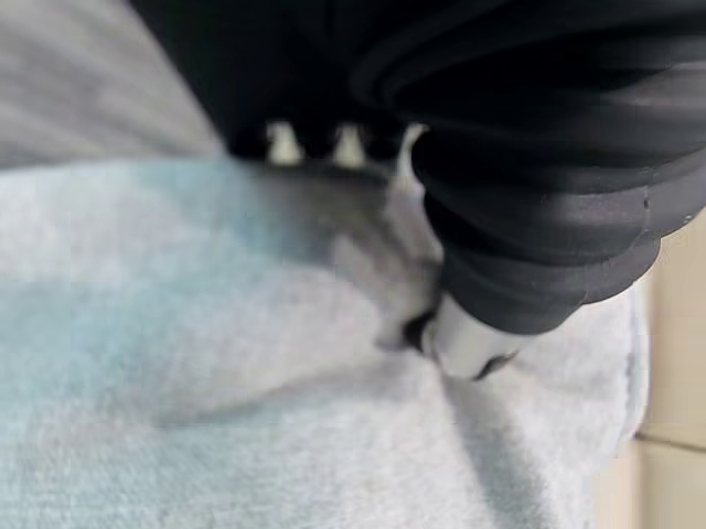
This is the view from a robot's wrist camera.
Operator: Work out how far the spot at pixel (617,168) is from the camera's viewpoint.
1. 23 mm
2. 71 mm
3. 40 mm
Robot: 2.
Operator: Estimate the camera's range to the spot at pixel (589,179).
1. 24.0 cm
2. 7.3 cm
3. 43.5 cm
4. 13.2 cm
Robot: 2.
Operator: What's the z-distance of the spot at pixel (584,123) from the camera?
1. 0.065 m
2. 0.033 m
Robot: 1.
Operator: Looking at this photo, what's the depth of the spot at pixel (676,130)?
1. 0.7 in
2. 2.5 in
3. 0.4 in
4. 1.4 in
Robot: 2.
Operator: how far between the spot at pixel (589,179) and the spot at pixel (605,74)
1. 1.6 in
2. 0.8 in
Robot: 2.
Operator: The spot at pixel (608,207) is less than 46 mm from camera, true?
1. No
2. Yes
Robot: 1.
